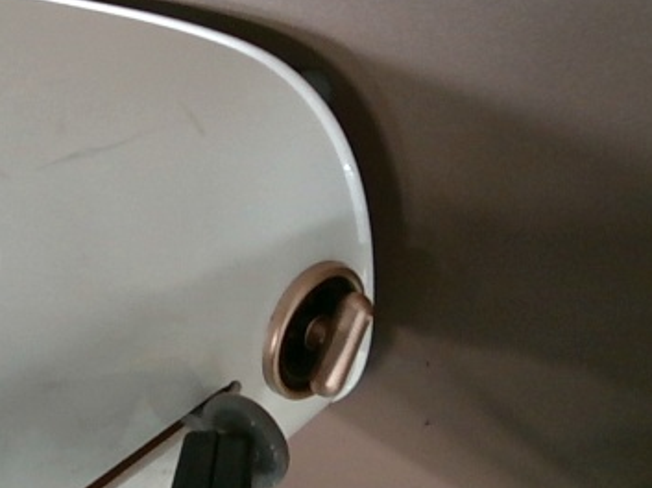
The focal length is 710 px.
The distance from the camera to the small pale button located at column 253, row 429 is 6 inches.
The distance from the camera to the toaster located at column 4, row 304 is 5 inches.
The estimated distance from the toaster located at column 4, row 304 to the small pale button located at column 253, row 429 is 2 inches.
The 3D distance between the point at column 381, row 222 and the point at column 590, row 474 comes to 4 inches.
